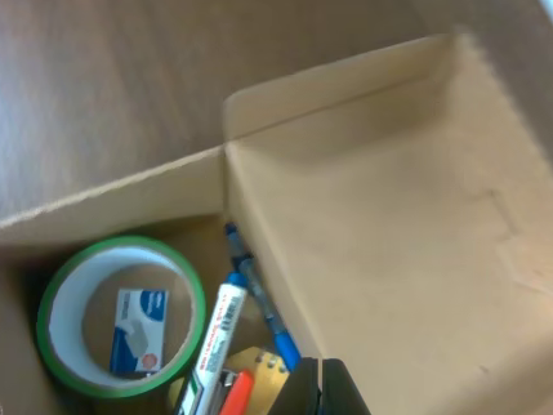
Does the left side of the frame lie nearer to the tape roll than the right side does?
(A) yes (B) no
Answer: (A) yes
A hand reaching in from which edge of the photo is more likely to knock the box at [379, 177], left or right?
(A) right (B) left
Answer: (A) right
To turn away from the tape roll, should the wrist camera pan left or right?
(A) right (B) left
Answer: (A) right
